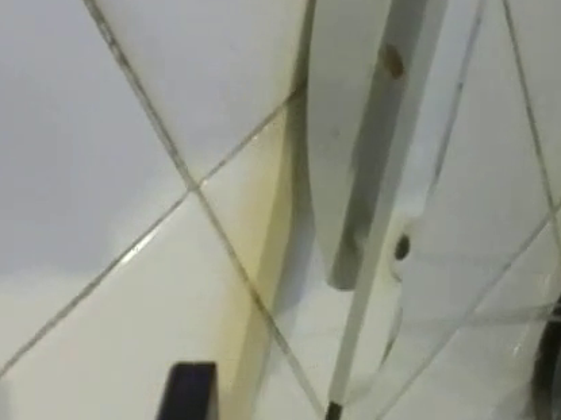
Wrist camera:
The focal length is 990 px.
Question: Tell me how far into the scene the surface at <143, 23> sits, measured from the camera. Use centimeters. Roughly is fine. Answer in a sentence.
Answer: Relative to the camera, the surface at <143, 23> sits at a depth of 20 cm.

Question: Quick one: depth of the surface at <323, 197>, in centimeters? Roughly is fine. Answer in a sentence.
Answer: The surface at <323, 197> has a depth from the camera of 23 cm.

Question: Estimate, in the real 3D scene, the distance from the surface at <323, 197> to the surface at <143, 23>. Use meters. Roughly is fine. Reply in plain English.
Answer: Straight-line distance, the surface at <323, 197> to the surface at <143, 23>: 0.06 m.

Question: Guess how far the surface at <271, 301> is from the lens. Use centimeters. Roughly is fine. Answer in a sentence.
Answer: Looking through the camera, the surface at <271, 301> is about 25 cm away.

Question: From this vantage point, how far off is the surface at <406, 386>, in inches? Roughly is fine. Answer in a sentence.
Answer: The depth of the surface at <406, 386> is 12 in.

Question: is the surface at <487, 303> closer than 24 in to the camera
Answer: Yep

